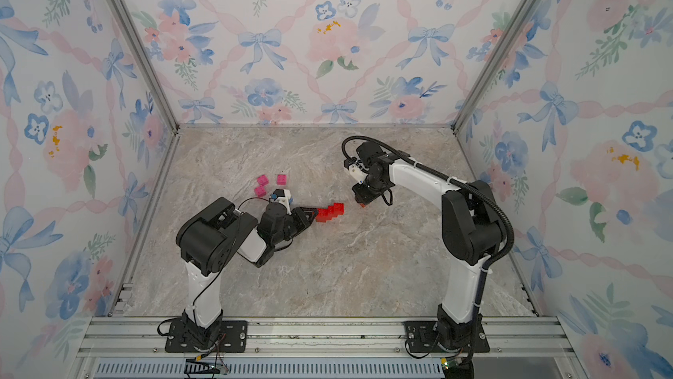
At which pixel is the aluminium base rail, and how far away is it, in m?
(280, 347), 0.747 m
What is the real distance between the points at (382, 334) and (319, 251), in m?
0.268
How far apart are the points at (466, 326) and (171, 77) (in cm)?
114.3
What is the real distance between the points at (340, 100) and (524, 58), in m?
0.593
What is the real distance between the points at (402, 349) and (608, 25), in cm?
88.3
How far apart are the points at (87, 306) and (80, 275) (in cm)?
9.9
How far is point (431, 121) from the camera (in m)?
1.259
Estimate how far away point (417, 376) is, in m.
0.711
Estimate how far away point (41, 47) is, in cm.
61.2
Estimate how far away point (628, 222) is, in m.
0.609
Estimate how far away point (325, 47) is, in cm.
100.0
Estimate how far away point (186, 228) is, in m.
0.531
